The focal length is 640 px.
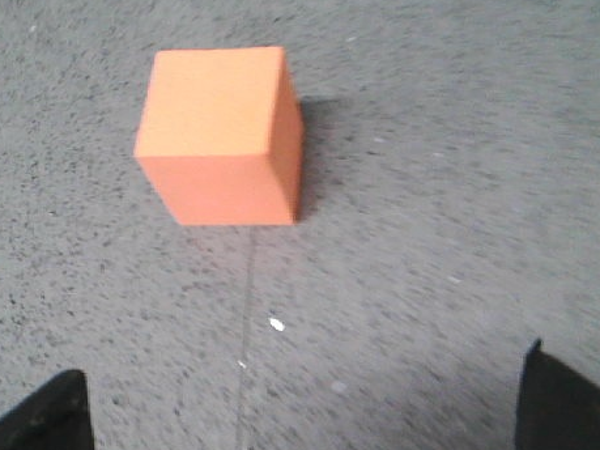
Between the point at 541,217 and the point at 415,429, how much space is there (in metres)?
0.12

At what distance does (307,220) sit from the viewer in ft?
1.06

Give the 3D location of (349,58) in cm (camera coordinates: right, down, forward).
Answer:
(2.8, -9.5, 37.0)

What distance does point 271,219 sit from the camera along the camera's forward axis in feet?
1.04

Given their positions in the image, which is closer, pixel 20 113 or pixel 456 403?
pixel 456 403

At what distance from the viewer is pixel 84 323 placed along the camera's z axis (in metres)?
0.31

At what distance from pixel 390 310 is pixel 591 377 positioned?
0.283 ft

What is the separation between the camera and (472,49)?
361 millimetres

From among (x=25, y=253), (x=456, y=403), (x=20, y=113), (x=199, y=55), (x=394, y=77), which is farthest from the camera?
(x=20, y=113)

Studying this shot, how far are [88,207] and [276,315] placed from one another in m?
0.12

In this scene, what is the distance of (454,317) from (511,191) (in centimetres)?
7.1

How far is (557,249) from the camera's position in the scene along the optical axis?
0.30 meters

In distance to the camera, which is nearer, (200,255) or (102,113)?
(200,255)

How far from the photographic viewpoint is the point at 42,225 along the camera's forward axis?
1.122 feet

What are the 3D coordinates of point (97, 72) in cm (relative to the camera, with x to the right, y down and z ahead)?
(-12.3, -9.2, 39.2)

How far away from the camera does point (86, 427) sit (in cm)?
10.9

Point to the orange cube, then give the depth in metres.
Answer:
[220, 138], 0.277 metres

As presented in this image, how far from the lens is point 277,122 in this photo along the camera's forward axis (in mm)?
289
